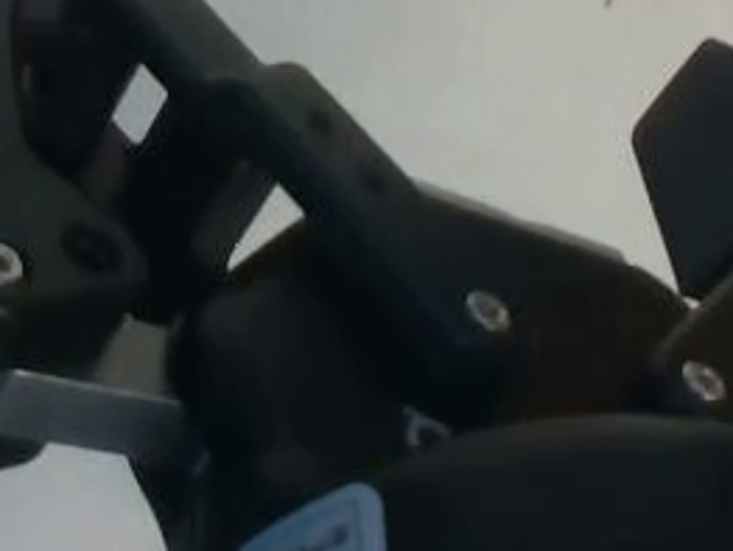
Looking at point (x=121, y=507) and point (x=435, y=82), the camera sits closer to point (x=435, y=82).
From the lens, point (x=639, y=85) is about 400 millimeters away.
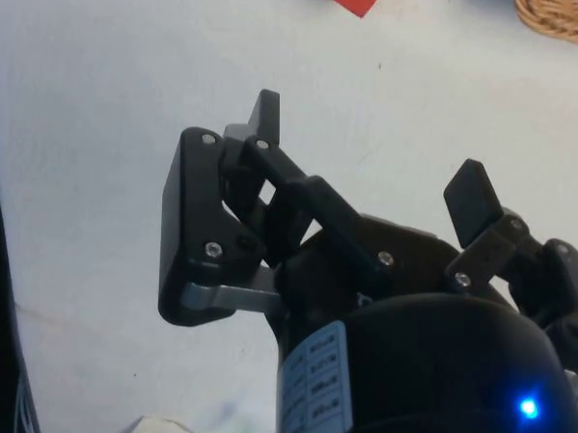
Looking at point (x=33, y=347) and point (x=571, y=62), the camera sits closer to point (x=571, y=62).
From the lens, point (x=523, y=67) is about 476 millimeters away.
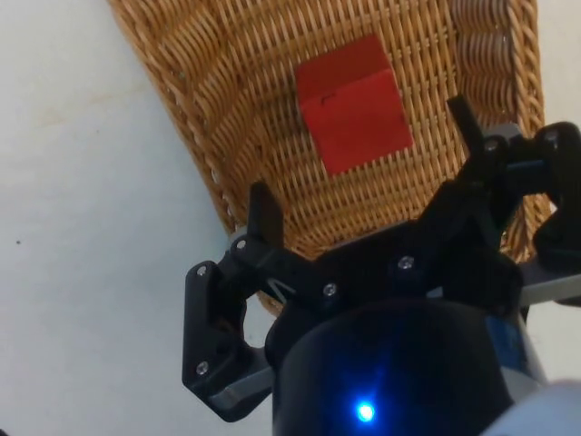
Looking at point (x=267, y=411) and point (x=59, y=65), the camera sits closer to point (x=59, y=65).
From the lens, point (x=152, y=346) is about 501 millimeters away.
